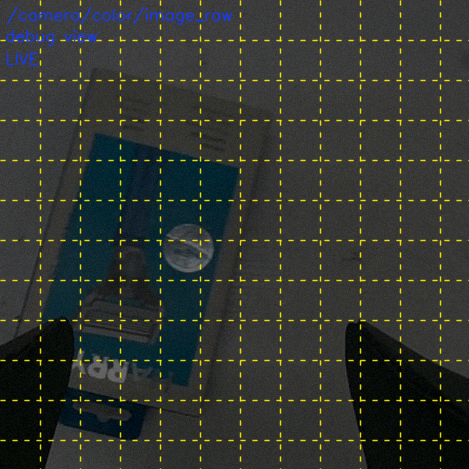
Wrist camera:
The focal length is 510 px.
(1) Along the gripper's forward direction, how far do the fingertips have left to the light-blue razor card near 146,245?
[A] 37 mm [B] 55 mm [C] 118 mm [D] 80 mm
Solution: C
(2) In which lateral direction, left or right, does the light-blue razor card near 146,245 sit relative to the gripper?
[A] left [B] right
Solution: A
